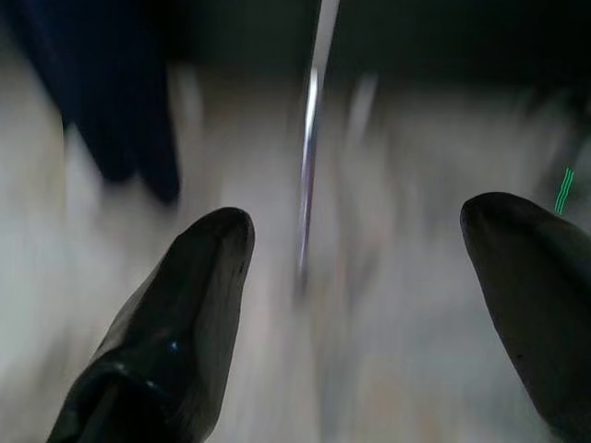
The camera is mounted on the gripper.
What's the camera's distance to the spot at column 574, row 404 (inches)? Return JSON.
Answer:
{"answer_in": 2.4}
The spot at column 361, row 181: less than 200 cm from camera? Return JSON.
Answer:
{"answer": true}
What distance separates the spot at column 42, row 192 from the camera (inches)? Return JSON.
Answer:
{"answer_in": 30.7}
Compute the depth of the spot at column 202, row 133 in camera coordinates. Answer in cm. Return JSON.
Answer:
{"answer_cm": 84.8}
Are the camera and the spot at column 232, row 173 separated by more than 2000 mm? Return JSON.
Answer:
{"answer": false}
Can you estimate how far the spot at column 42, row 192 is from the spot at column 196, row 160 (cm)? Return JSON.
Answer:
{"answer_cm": 32.1}
